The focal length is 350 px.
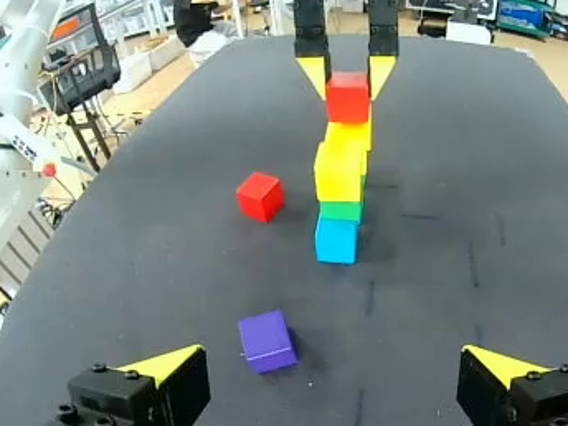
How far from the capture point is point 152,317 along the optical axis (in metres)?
0.274

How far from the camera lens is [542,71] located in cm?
49.1

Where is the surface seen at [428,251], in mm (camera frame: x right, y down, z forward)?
(117, 32, 267)

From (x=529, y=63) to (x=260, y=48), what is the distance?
558 millimetres

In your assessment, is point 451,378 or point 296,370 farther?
point 296,370

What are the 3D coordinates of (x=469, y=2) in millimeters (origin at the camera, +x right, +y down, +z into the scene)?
(1188, -1485, 1827)

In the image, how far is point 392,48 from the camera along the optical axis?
0.702 ft

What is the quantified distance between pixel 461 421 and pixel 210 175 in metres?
0.343

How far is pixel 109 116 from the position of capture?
2542 millimetres

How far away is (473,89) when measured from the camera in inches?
17.72

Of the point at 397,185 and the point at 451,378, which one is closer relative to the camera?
the point at 451,378

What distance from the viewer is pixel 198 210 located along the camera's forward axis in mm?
356

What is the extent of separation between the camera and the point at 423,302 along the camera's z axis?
0.236 m

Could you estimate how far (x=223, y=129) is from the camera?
46.2 cm

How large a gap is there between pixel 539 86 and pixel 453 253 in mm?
425

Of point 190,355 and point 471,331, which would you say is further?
point 471,331

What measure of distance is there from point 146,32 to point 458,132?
16.807ft
